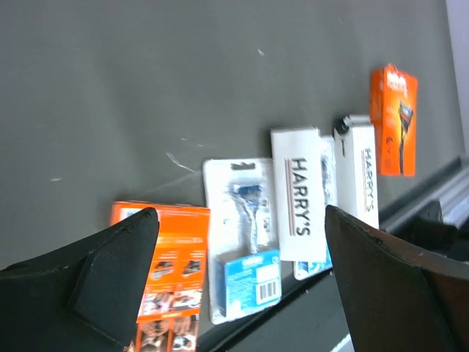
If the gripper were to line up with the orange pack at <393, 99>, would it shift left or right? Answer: right
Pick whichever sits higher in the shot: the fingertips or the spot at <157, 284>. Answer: The fingertips.
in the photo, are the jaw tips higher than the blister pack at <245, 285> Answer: Yes.
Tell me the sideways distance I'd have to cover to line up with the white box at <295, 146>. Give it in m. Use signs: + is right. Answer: 0.067
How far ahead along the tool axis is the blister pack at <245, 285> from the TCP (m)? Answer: 0.040
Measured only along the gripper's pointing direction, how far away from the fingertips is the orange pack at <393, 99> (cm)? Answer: 32.7
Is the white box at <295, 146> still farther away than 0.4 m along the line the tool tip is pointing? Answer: No.
